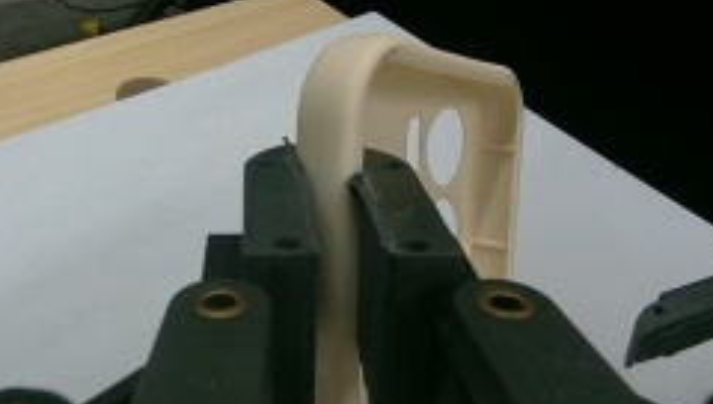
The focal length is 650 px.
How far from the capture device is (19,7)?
5.179 feet

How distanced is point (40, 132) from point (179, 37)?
0.19m

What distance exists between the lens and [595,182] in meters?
0.50

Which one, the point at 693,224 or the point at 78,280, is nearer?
the point at 78,280

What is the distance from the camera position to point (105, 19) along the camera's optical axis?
64.48 inches

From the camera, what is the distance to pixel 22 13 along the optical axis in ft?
5.15

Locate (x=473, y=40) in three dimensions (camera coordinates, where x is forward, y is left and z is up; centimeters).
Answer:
(116.3, -20.4, 28.8)

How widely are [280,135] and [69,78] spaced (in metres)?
0.16

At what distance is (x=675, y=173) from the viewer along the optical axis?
1.03 meters

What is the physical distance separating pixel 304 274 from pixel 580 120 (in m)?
1.08

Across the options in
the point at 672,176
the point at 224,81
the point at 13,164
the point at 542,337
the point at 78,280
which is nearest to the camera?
the point at 542,337

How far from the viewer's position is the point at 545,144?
1.709ft

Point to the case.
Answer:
(414, 117)

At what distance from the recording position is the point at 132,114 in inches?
16.00

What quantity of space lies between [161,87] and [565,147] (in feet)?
1.03

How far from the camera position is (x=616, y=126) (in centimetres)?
105.6

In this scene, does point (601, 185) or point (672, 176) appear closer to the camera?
point (601, 185)

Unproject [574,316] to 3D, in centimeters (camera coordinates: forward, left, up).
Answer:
(39.8, -12.4, -6.5)
